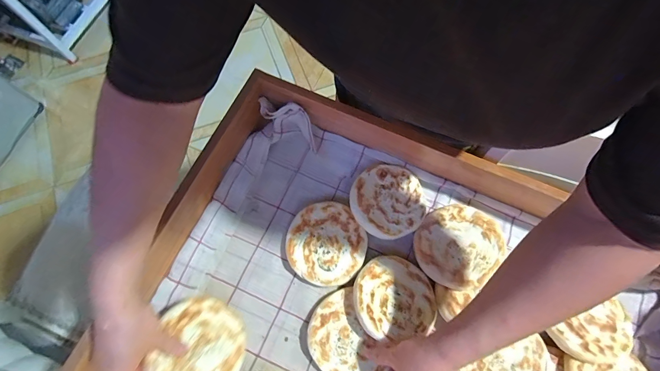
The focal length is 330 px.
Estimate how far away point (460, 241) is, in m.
0.484
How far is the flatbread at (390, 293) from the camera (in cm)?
46.3
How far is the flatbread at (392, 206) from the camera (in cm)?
51.3
